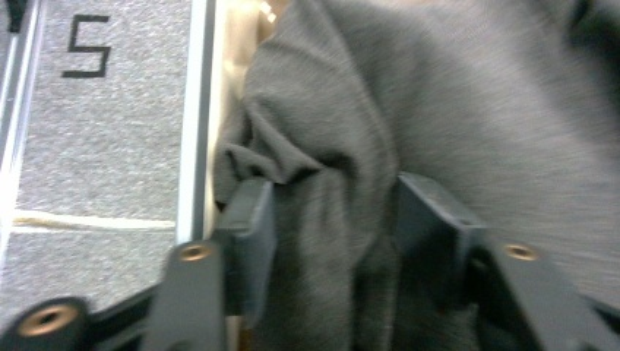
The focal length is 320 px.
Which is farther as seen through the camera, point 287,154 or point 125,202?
point 125,202

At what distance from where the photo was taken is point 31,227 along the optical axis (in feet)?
2.467

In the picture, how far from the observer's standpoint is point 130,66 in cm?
84.0

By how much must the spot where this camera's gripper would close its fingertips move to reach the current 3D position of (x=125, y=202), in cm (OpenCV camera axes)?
(-46.2, 5.8, 65.7)

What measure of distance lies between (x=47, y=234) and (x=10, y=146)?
244 mm

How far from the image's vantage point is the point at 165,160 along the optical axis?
0.795 meters

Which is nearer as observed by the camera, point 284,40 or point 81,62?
point 284,40

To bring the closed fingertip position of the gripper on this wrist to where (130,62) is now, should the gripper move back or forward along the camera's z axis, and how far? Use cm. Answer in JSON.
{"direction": "forward", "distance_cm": 72.8}

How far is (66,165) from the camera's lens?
2.570 ft

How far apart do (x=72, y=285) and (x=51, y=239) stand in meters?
0.123

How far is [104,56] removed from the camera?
84.3 centimetres

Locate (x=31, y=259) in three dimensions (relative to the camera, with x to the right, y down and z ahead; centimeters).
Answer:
(-65.3, 19.6, 73.8)

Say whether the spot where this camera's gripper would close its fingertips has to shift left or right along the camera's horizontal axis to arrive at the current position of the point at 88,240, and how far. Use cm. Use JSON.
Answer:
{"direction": "left", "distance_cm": 53.9}

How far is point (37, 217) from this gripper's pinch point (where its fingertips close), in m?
0.931

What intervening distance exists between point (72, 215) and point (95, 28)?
1.669ft

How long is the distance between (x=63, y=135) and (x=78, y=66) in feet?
0.629

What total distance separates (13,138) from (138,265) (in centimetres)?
45.6

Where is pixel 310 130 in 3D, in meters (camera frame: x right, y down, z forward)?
(0.000, -0.012, 0.086)

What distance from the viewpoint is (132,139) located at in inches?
31.56

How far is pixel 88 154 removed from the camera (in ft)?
2.594

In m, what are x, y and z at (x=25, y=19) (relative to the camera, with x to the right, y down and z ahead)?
(-0.767, -0.421, 0.852)

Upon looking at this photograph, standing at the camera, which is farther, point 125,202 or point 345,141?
point 125,202

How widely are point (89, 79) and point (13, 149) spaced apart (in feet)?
0.817

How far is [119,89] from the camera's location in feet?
2.709

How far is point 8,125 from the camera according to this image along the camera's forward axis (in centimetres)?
79.3
